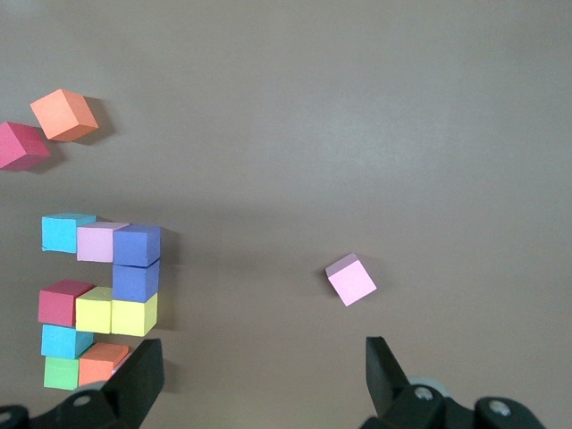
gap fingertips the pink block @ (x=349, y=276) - 426 millimetres.
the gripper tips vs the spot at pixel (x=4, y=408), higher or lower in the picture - Higher.
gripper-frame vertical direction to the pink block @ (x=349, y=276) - Down.
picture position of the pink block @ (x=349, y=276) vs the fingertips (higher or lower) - Higher.
